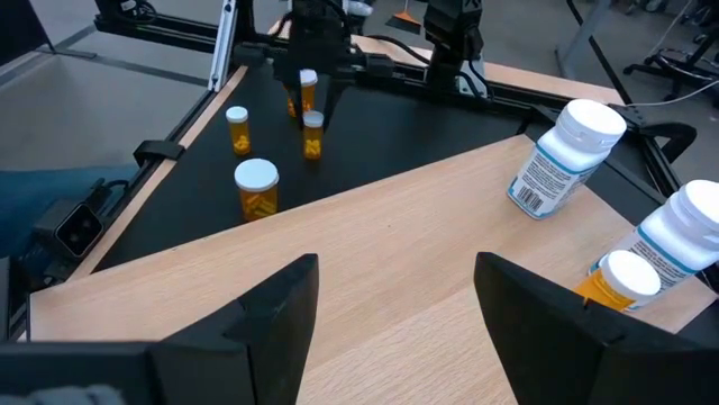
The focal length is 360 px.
Query: To drag a cursor across this photo from the small round white bottle cap at (255, 172) to the white-capped bottle at (573, 147), which way would you move the mouse, right or left?
Result: Right.
Query: Pushing the white-capped bottle at (573, 147) from its left side in the image, would it travel toward the edge or the middle of the photo?
Result: The edge.
